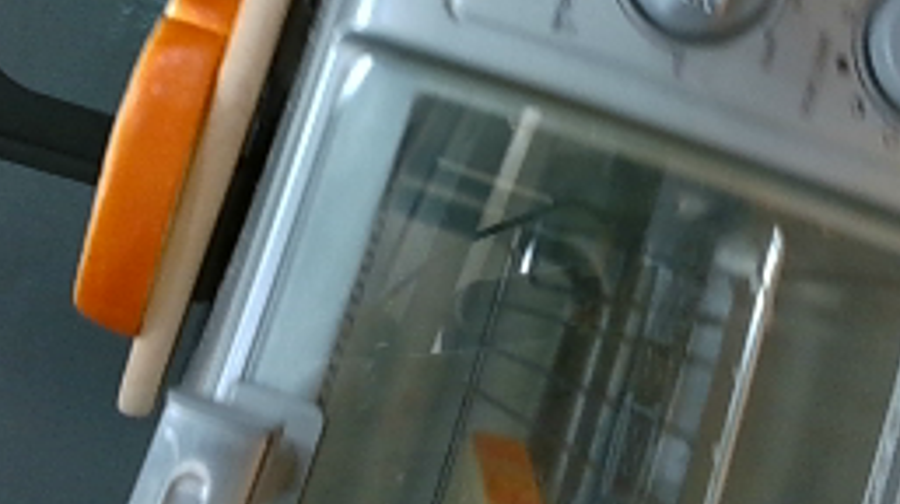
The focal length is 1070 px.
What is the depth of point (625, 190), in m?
0.257
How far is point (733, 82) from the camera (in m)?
0.249
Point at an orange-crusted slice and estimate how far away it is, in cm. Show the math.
Position in the image: (162, 110)
Edges: (98, 322), (189, 24)
Size in the image = sqrt((189 - 98)^2 + (322 - 24)^2) = 312 px
True size ≈ 8.9 cm
Depth = focal length * true size / size in the image = 1070 * 8.9 / 312 = 30.5 cm
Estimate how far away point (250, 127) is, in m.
0.299
